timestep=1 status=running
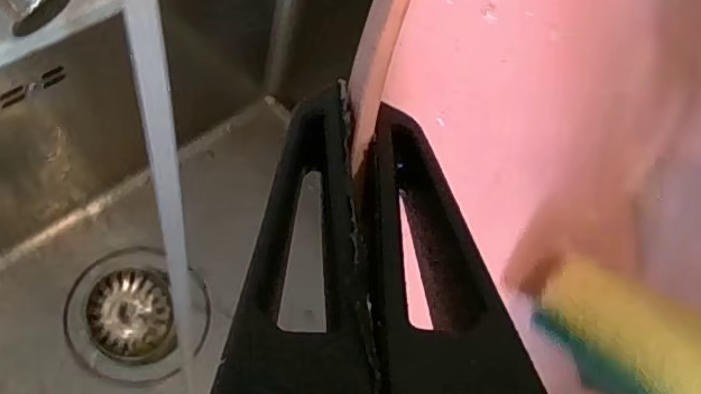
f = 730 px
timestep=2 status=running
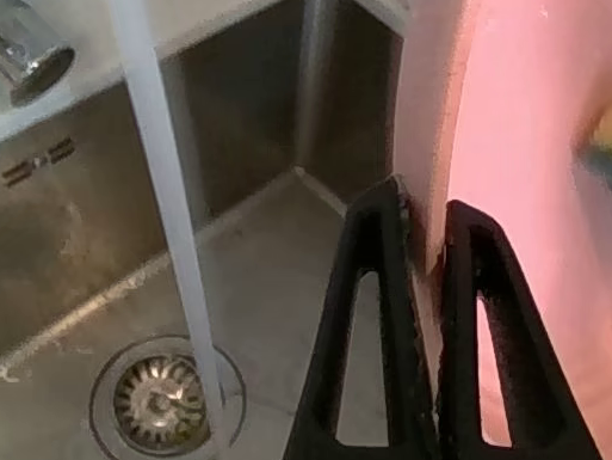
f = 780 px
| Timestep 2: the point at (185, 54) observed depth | 55 cm |
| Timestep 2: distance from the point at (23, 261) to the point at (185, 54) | 19 cm |
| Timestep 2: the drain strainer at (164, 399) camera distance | 64 cm |
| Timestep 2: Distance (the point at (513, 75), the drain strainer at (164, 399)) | 54 cm |
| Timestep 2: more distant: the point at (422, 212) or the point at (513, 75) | the point at (513, 75) |
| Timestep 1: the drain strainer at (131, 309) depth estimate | 63 cm |
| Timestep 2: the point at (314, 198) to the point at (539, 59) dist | 61 cm |
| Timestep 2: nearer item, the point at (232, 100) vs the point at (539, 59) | the point at (539, 59) |
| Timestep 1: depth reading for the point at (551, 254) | 20 cm |
